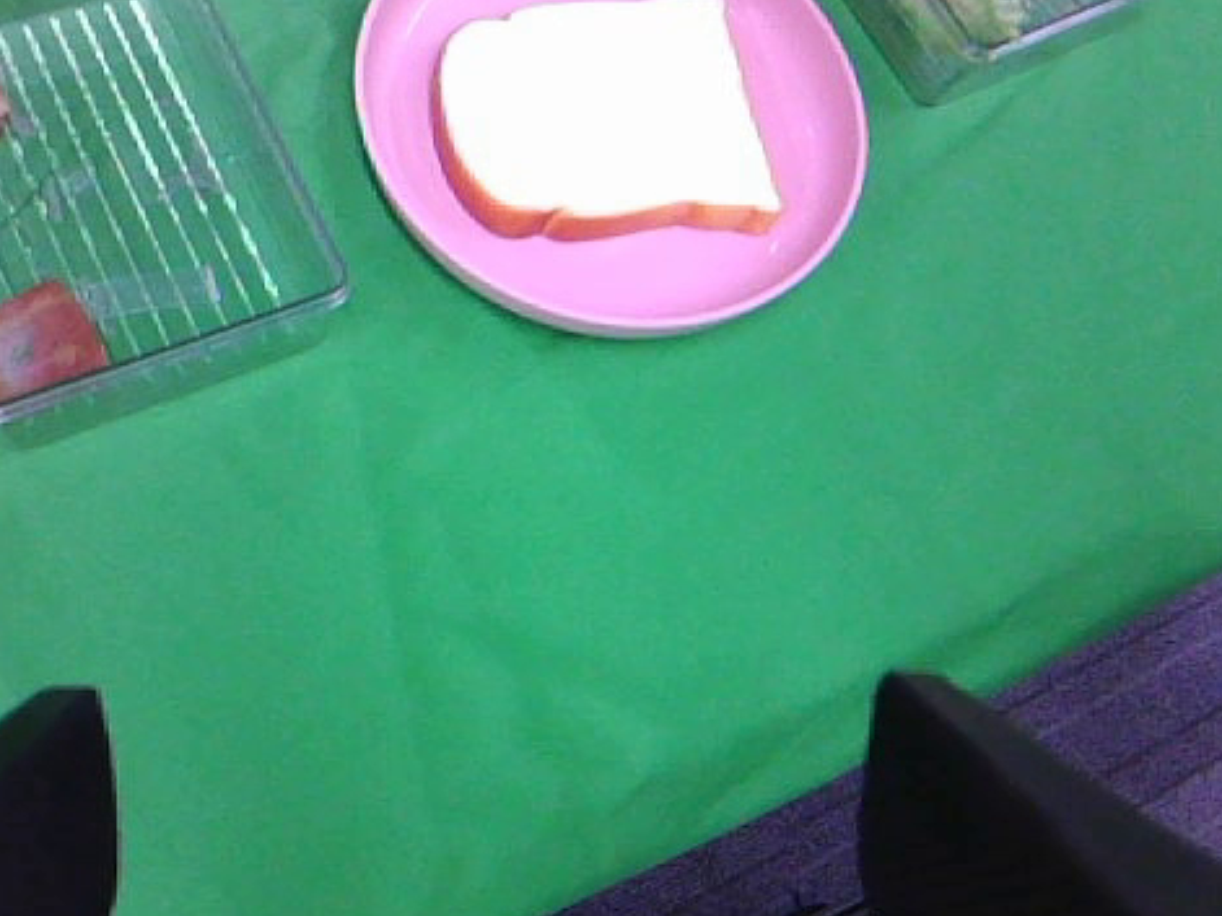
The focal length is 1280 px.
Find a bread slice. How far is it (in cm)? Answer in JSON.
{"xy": [590, 120], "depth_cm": 50.9}
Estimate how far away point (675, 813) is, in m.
0.453
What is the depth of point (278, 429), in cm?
46.8
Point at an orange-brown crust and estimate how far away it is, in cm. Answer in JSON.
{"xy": [504, 219], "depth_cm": 49.8}
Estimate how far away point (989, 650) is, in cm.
49.8
